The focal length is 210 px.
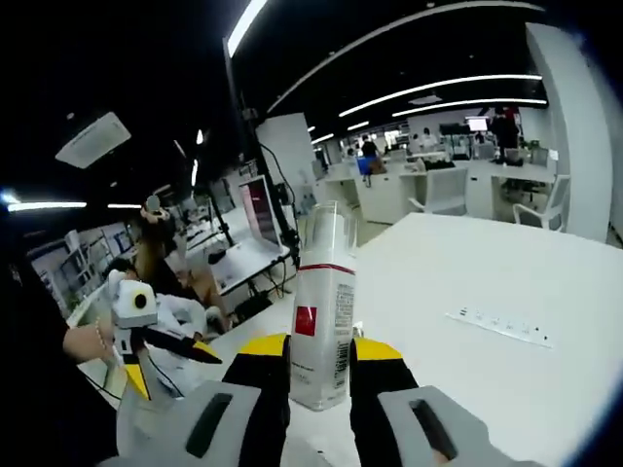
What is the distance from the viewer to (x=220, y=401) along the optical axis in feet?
0.156

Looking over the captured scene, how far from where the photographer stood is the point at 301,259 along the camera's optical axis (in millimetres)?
114

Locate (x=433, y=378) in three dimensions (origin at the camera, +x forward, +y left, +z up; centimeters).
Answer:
(27.0, -19.7, -24.5)

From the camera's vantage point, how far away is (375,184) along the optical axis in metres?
2.749

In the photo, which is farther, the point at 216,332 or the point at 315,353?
the point at 216,332

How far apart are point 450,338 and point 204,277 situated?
1.787m

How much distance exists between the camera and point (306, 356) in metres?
0.092

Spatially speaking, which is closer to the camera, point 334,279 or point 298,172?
point 334,279

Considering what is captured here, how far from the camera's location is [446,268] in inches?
21.44

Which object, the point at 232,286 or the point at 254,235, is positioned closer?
the point at 232,286

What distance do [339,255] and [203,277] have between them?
5.946 feet

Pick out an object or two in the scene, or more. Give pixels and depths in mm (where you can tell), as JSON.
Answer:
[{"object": "power strip", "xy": [502, 326]}, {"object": "white bottle", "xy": [323, 306], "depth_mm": 97}]

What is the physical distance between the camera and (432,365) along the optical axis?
29.7cm

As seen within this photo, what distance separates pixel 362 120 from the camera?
4.709 metres

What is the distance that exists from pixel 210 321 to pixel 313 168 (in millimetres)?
3796

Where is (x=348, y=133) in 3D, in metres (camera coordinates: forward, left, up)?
(4.907, -0.670, 2.916)

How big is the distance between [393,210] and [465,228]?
2043mm

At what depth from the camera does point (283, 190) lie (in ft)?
13.801
